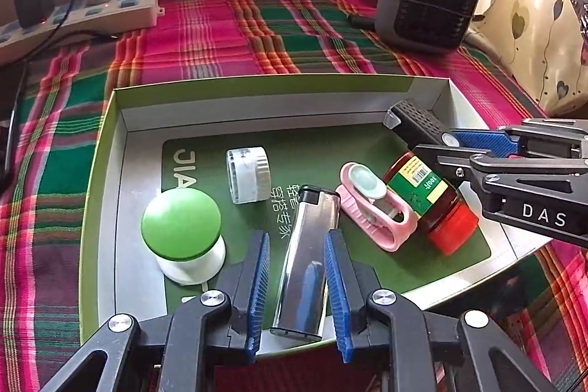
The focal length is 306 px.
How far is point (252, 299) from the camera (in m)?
0.079
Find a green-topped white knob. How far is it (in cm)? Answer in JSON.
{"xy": [181, 228], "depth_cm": 11.1}
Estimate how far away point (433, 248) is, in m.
0.157
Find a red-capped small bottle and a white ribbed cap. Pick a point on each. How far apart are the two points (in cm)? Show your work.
Red-capped small bottle: pixel (428, 200), depth ≈ 14.6 cm
White ribbed cap: pixel (247, 168), depth ≈ 14.2 cm
Difference across the image ≈ 9.2 cm
Depth difference = 14.6 - 14.2 = 0.4 cm
Straight-line distance = √(difference across the image² + depth difference²) = √(9.2² + 0.4²) = 9.2 cm
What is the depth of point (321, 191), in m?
0.155
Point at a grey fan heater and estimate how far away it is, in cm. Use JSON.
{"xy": [431, 0], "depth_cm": 26.8}
